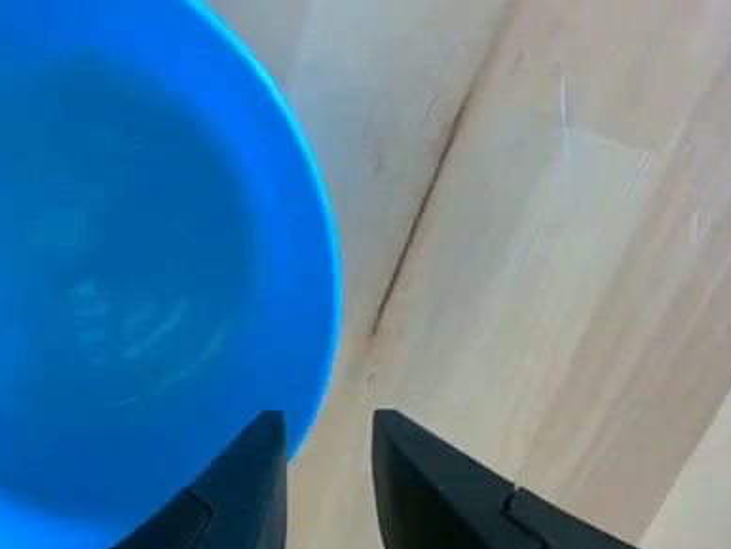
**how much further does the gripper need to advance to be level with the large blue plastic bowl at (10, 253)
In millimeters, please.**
51 mm.

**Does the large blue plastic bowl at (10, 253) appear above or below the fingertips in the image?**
Above.

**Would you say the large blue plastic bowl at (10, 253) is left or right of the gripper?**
Left.

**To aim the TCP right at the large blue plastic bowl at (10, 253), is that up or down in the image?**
Up.

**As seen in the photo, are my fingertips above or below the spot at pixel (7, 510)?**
Above.

